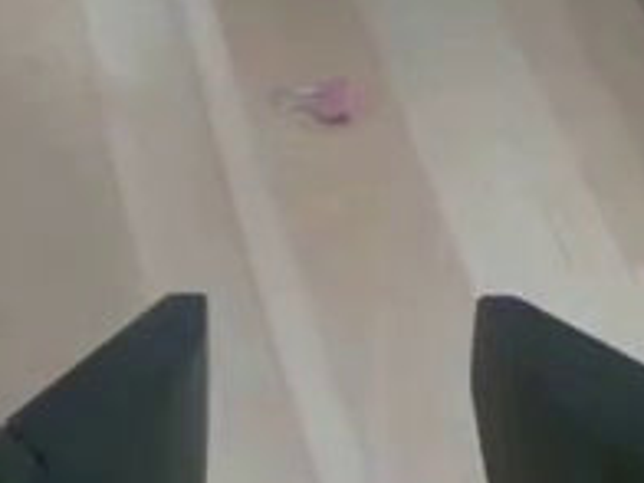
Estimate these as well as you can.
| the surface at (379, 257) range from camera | 0.319 meters |
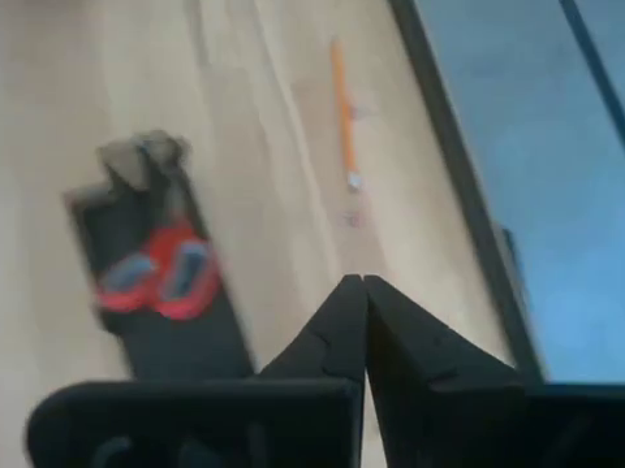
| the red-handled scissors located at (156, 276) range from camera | 0.277 meters |
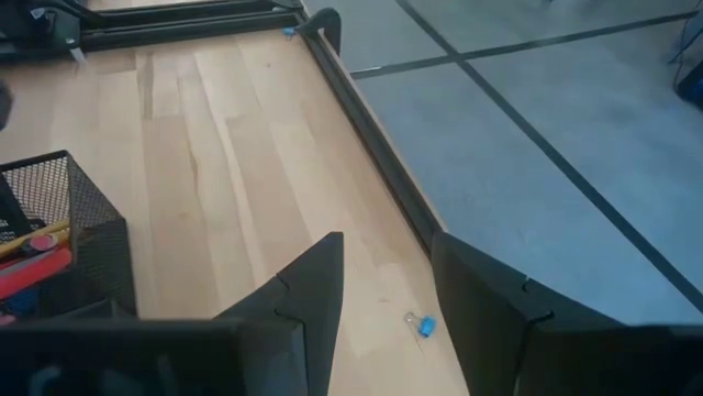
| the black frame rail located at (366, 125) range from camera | 0.431 meters |
